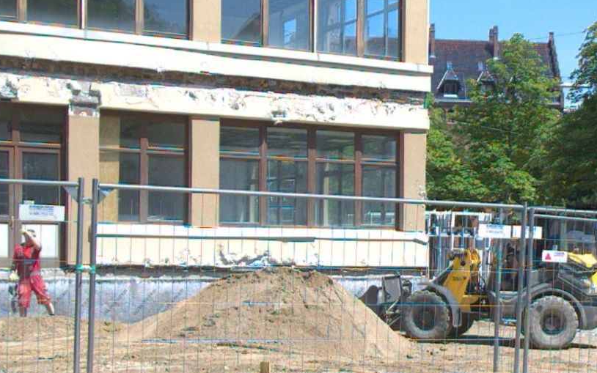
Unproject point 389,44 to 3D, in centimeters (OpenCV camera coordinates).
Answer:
(255, -380, 3351)

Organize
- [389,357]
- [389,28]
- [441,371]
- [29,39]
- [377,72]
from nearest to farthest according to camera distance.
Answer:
[441,371] → [389,357] → [29,39] → [377,72] → [389,28]

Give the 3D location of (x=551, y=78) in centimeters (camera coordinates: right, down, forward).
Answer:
(950, -389, 4425)

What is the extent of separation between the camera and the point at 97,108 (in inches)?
1105

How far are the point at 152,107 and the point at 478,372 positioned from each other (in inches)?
549

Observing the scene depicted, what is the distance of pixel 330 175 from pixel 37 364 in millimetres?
15060

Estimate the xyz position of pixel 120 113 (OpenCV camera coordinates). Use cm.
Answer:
(-413, -160, 2847)

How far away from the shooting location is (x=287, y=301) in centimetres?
1941

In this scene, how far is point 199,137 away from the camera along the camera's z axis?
29046 mm

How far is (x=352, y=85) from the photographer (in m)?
30.7

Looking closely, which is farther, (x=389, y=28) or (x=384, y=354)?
(x=389, y=28)

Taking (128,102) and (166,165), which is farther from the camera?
(166,165)

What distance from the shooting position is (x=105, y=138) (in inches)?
1117

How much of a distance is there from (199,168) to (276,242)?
2596 millimetres

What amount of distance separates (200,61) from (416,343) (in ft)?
36.6

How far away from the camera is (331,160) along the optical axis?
101ft

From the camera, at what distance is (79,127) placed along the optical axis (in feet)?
91.3

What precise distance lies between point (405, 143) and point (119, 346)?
14247mm

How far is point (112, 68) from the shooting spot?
92.8 ft

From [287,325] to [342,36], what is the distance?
1802 cm

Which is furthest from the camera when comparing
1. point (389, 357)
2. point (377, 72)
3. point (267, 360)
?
point (377, 72)

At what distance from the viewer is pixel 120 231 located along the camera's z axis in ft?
92.0
